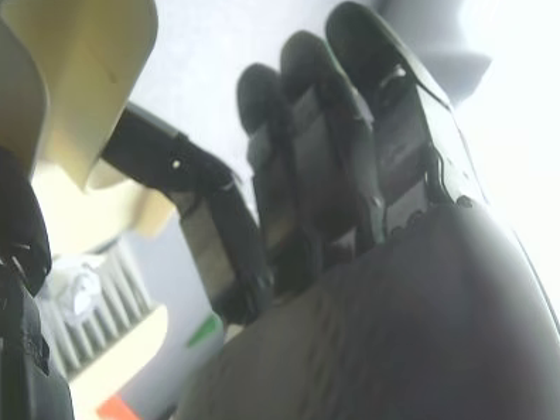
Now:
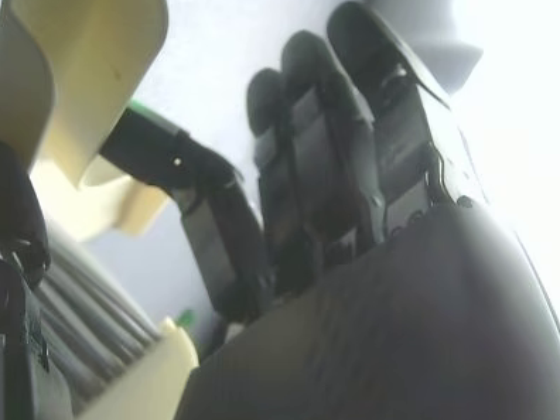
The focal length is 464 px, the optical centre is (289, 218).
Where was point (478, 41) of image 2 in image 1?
[487, 49]
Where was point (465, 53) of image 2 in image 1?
[474, 60]
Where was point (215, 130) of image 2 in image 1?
[233, 142]
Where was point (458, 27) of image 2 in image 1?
[467, 36]
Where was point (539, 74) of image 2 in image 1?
[547, 80]
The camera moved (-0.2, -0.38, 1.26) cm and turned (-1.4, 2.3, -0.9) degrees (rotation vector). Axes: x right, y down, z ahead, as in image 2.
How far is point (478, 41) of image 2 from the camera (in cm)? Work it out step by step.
In image 1: (487, 49)
Lens distortion: small
With the camera's turn undone = (487, 49) rotated by (1.4, -2.3, 0.9) degrees = (470, 42)
Disparity in x = 470 - 478 = -8 px, too small to triangulate
Estimated depth ≈ 33.1 cm
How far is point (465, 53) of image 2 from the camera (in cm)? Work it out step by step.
In image 1: (474, 60)
Lens distortion: small
With the camera's turn undone = (474, 60) rotated by (1.4, -2.3, 0.9) degrees = (457, 53)
Disparity in x = 457 - 465 = -8 px, too small to triangulate
Estimated depth ≈ 34.0 cm
